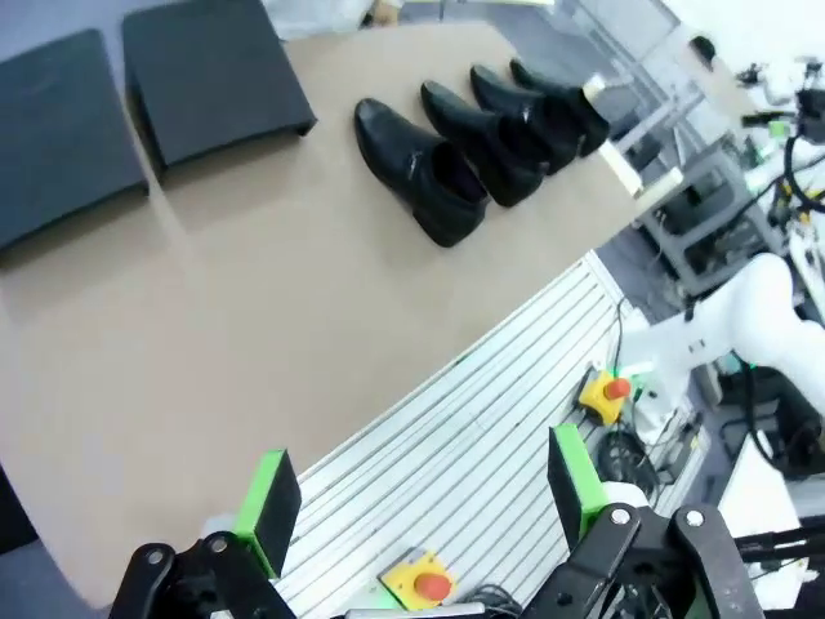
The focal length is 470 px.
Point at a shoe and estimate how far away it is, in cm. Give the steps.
Pixel: (410, 160)
Edges: (390, 189), (444, 140)
Apparent size = √((444 - 390)² + (189 - 140)²) = 73 px
Real size ≈ 10.3 cm
Depth = focal length · real size / apparent size = 470 · 10.3 / 73 = 66.3 cm
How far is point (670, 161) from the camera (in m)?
3.246
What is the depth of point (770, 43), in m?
2.154
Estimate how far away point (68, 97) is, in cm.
39.6
